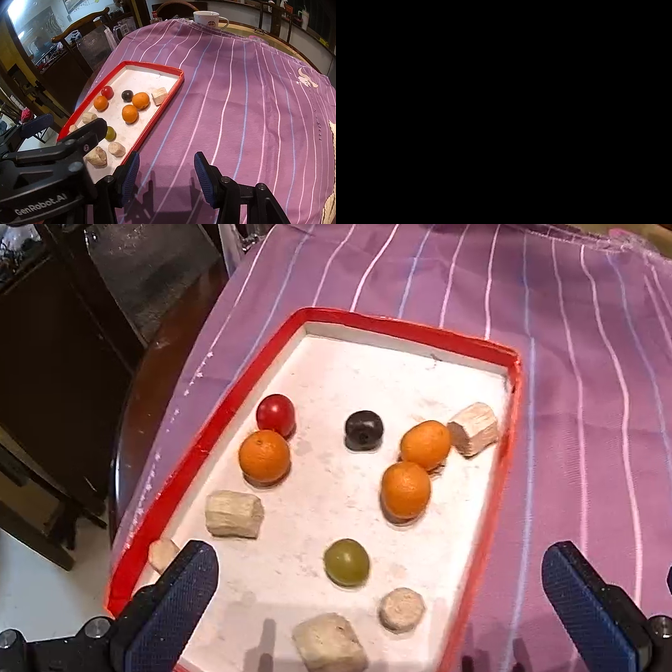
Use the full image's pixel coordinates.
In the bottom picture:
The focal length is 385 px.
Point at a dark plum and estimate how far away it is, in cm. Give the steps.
Position in the image: (362, 430)
Edge pixels: (363, 410), (363, 451)
Span in the image = 451 − 410 = 41 px
True span ≈ 2.8 cm
Depth = focal length × true span / span in the image = 385 × 2.8 / 41 = 26.3 cm
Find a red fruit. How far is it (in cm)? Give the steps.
Position in the image: (275, 415)
Edge pixels: (255, 416), (295, 416)
Span in the image = 295 − 255 = 40 px
True span ≈ 2.9 cm
Depth = focal length × true span / span in the image = 385 × 2.9 / 40 = 27.9 cm
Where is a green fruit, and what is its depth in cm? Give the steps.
Position in the image: (347, 561)
Edge pixels: (323, 563), (370, 563)
Span in the image = 370 − 323 = 47 px
True span ≈ 2.6 cm
Depth = focal length × true span / span in the image = 385 × 2.6 / 47 = 21.3 cm
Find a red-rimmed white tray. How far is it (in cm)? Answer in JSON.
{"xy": [389, 327], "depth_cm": 31.8}
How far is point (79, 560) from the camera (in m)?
0.990
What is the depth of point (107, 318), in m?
0.515
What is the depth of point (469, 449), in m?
0.255
